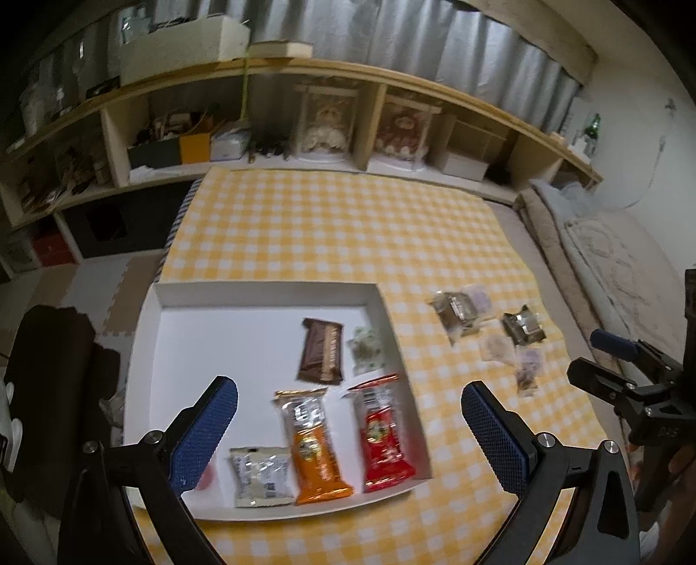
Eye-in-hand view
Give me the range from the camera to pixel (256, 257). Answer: Approx. 0.416 m.
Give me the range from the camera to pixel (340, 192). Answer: Approx. 0.570 m.
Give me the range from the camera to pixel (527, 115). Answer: Approx. 0.743 m.
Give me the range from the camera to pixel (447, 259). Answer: Approx. 0.524 m.
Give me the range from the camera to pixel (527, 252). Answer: Approx. 0.651 m.
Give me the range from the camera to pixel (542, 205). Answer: Approx. 0.658 m.
